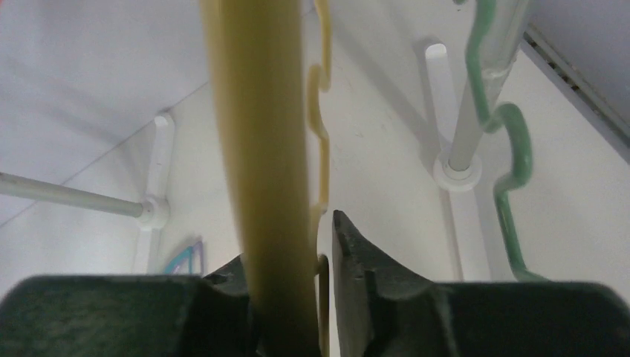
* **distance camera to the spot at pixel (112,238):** 24 inches
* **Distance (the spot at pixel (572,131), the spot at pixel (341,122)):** 12 inches
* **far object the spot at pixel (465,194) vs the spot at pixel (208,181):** The spot at pixel (208,181)
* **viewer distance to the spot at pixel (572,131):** 15 inches
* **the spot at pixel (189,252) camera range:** 21 inches
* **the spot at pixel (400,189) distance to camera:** 18 inches
